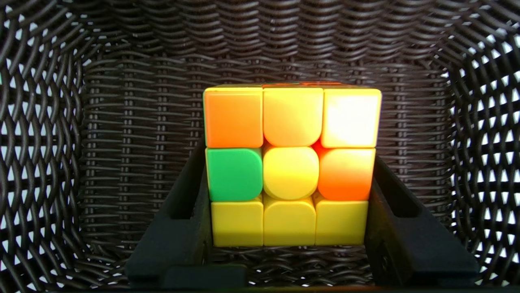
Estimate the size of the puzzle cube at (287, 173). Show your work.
Real size ≈ 2.0 cm
Edge pixels: (263, 173), (318, 173)
Size in pixels = 318 - 263 = 55 px
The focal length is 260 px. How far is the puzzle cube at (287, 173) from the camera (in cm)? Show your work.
Distance = focal length * real size / size in pixels = 260 * 2.0 / 55 = 9.5 cm
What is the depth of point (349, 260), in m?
0.16
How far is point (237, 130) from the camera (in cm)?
8.9
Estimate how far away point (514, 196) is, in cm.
13.2
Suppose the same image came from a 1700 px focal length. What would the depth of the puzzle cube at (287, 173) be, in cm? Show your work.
Distance = focal length * real size / size in pixels = 1700 * 2.0 / 55 = 61.8 cm
